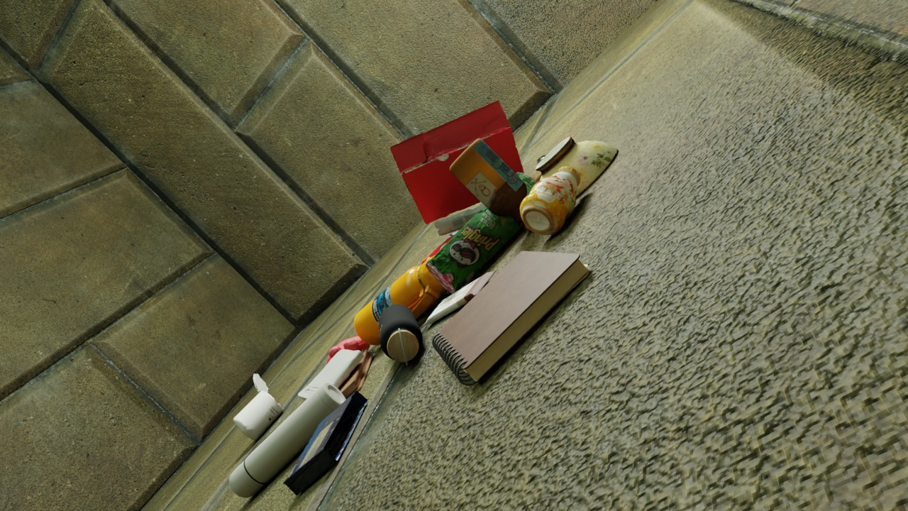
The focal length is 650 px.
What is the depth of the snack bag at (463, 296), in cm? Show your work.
Opposite edges: (426, 320), (491, 277)
Physical size across the line of sight: about 11.6 cm
Apparent size = sqrt((491 - 426)^2 + (320 - 277)^2) = 78 px
Distance from the camera = focal length * physical size / apparent size = 650 * 11.6 / 78 = 96.7 cm
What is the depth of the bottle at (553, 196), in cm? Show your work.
Opposite edges: (572, 167), (530, 231)
Physical size across the line of sight: about 10.2 cm
Apparent size = sqrt((572 - 530)^2 + (231 - 167)^2) = 77 px
Distance from the camera = focal length * physical size / apparent size = 650 * 10.2 / 77 = 86.1 cm
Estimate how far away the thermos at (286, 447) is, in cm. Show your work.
Opposite edges: (234, 492), (339, 390)
Physical size across the line of sight: about 23.3 cm
Apparent size = sqrt((339 - 234)^2 + (492 - 390)^2) = 146 px
Distance from the camera = focal length * physical size / apparent size = 650 * 23.3 / 146 = 103.7 cm
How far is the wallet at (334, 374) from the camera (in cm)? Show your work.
Opposite edges: (353, 350), (306, 398)
Physical size across the line of sight: about 11.6 cm
Apparent size = sqrt((353 - 306)^2 + (398 - 350)^2) = 67 px
Distance from the camera = focal length * physical size / apparent size = 650 * 11.6 / 67 = 112.5 cm
